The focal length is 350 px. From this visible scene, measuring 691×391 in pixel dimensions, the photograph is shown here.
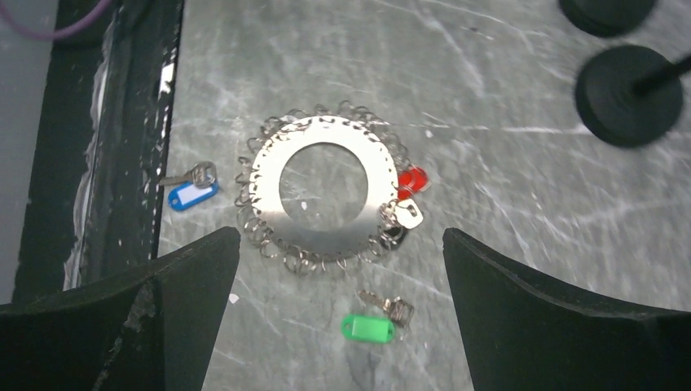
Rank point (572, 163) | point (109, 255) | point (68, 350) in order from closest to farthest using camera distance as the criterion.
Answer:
point (68, 350), point (109, 255), point (572, 163)

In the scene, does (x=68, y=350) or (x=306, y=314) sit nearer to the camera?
(x=68, y=350)

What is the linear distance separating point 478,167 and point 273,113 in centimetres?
21.1

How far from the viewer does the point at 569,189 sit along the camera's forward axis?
1.159ft

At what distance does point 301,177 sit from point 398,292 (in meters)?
0.143

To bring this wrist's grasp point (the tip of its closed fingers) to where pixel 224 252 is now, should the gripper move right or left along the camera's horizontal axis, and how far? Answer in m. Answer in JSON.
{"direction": "left", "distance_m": 0.043}

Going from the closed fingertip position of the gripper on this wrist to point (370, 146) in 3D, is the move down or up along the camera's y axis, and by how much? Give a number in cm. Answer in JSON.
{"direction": "up", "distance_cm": 6.5}

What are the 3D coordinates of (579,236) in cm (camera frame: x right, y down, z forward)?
(22.5, 4.2, 34.6)

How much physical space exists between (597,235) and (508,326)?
33.0cm

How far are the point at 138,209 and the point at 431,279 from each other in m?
0.283

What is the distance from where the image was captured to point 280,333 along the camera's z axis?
1.050ft

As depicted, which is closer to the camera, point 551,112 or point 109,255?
point 109,255

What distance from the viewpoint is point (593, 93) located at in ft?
1.163

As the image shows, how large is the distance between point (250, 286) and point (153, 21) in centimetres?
28.6

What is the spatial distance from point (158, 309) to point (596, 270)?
0.386 metres

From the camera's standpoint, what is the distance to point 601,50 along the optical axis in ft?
1.205

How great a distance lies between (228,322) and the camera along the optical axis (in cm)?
31.9

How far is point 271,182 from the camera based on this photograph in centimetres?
33.9

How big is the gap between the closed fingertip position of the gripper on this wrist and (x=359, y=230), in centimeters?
18.9

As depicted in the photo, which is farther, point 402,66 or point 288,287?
point 402,66

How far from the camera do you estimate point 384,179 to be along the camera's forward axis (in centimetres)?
34.2

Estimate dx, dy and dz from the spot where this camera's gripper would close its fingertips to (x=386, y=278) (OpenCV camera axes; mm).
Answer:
(38, 61, 183)

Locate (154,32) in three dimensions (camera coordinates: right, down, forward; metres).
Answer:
(-0.201, -0.165, 0.357)

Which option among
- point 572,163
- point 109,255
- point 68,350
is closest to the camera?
point 68,350

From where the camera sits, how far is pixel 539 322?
73 mm

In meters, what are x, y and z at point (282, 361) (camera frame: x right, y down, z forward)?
(-0.063, 0.151, 0.317)

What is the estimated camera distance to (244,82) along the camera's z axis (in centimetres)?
35.5
